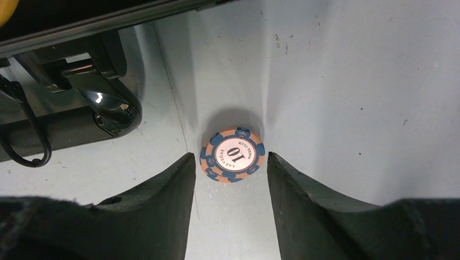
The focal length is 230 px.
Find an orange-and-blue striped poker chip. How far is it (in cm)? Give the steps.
Location: (232, 154)
Opposite edges: (200, 165), (263, 145)
Apparent size = √((263 − 200)² + (165 − 145)²) = 66 px
Physical size ≈ 4.6 cm
Depth = focal length × physical size ÷ apparent size = 230 × 4.6 ÷ 66 = 16.0 cm
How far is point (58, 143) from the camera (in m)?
0.136
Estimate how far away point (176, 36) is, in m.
0.130
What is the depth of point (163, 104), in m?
0.149
